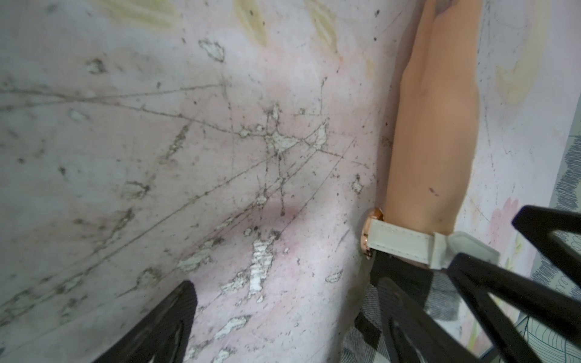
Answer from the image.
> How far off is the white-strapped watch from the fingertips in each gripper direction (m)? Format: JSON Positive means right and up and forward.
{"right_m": 0.080, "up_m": 0.004, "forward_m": 0.020}
